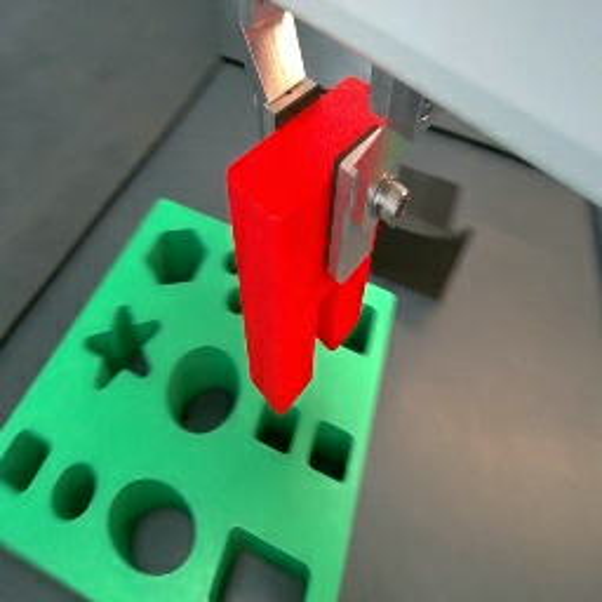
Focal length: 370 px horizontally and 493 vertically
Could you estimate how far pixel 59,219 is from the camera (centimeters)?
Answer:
37
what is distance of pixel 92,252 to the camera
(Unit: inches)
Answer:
15
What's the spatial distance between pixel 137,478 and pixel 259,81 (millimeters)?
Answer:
198
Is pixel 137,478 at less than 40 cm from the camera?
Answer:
yes
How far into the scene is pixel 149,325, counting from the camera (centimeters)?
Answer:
29
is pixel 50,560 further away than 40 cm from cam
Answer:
no
